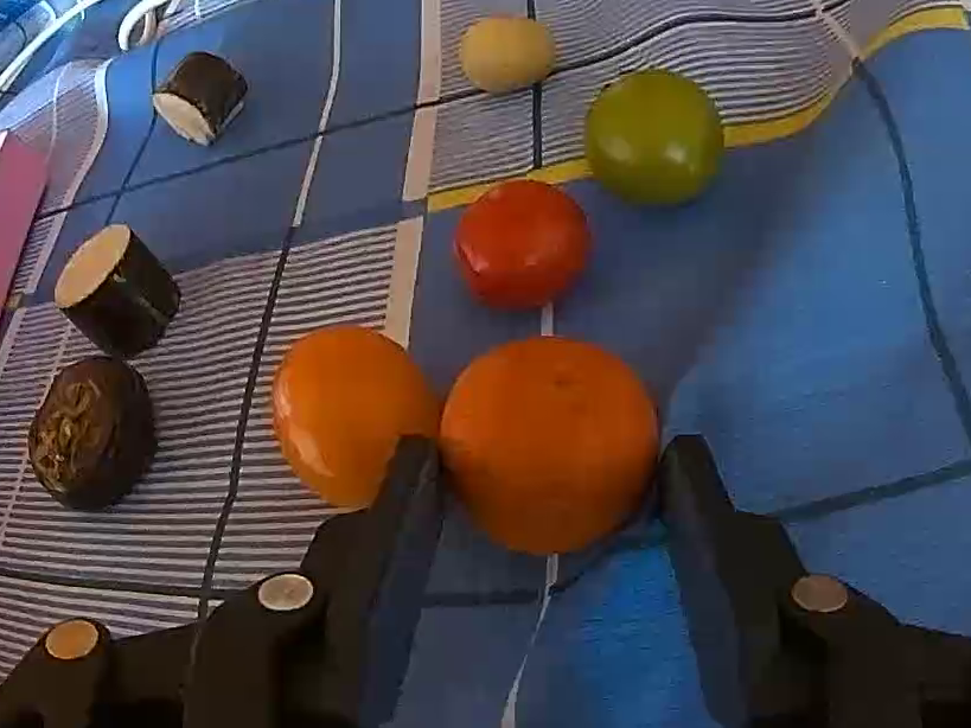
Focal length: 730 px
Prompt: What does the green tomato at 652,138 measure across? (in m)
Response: Approximately 0.033 meters.

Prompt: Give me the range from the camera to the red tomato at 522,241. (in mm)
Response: 158 millimeters, roughly.

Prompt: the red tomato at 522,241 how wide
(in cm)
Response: Somewhere near 3.0 centimeters.

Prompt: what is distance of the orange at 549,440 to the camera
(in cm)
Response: The orange at 549,440 sits about 10.9 centimeters away.

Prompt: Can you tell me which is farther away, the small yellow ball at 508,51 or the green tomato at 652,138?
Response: The small yellow ball is farther.

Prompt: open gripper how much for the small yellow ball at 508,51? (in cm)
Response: That'd be about 3.0 centimeters.

